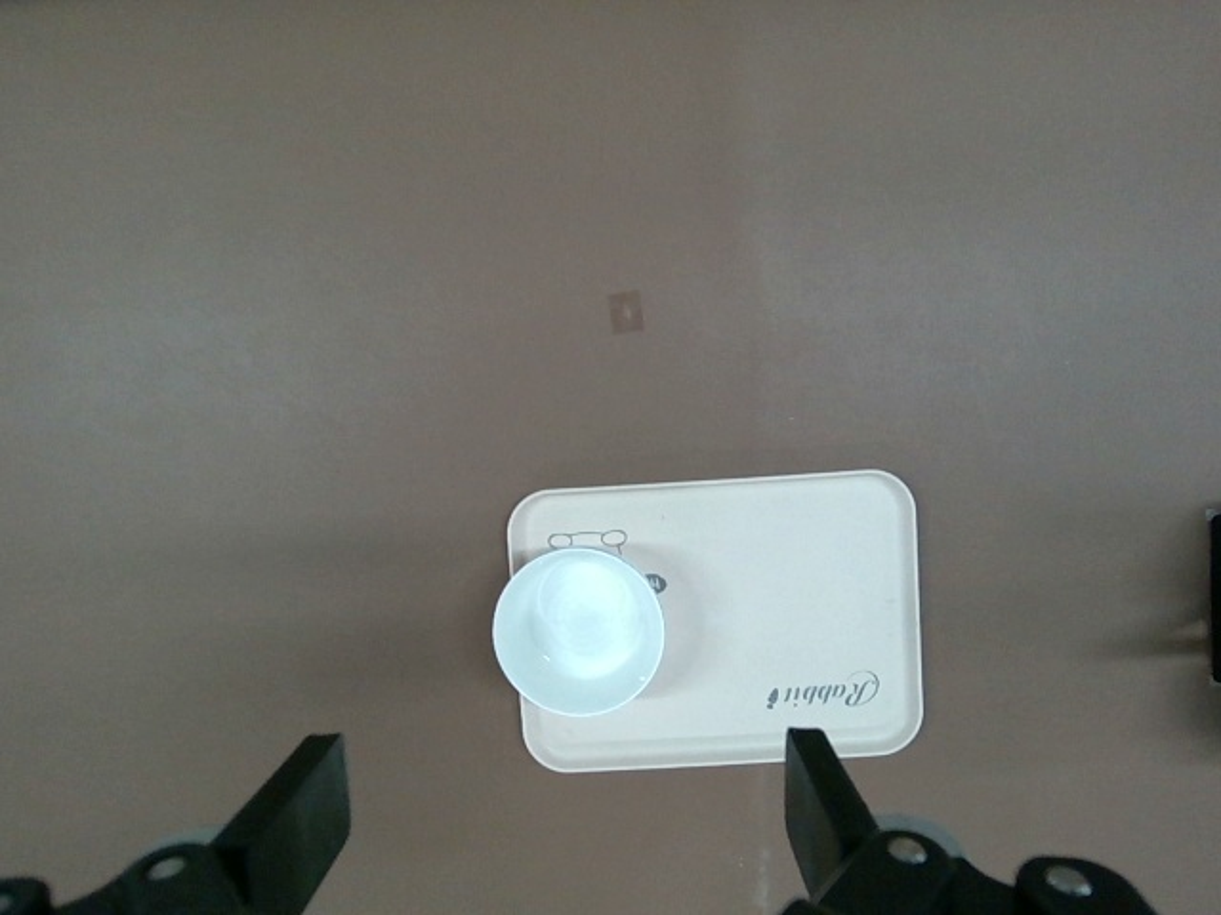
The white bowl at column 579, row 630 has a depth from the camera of 553mm.
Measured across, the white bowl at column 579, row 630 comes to 119mm.
